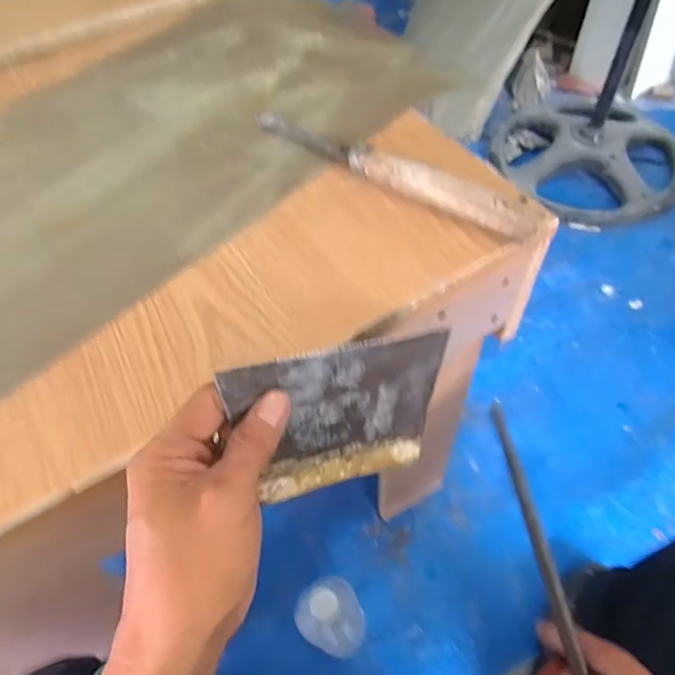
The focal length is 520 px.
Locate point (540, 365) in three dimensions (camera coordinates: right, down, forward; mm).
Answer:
(411, 57, 1059)

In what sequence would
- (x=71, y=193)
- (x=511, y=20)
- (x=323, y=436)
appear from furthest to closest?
(x=511, y=20) > (x=71, y=193) > (x=323, y=436)

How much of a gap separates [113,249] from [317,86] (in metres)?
0.263

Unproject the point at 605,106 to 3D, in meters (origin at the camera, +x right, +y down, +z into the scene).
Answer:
(0.632, -0.547, 1.236)

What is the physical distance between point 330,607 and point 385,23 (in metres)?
1.873

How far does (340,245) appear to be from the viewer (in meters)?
0.403

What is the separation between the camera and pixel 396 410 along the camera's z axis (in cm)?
34.7

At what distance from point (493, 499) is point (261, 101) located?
70.2cm

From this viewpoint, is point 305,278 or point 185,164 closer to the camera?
point 305,278

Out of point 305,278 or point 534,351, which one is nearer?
point 305,278

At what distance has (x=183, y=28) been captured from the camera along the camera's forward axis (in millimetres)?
632

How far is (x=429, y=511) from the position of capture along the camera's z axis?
2.919 ft

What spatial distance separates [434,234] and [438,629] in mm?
652

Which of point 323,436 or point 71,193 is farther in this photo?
point 71,193

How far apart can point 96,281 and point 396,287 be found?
22.7 cm

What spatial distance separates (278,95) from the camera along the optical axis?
0.514 meters

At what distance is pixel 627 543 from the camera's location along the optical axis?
851 mm

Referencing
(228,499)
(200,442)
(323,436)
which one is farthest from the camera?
(323,436)

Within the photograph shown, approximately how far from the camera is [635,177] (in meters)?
1.290

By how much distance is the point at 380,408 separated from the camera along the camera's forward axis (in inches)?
13.45

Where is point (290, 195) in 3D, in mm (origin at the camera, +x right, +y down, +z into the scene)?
(-40, -120, 442)

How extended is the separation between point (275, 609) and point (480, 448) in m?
0.435

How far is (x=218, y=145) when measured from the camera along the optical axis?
0.477 metres
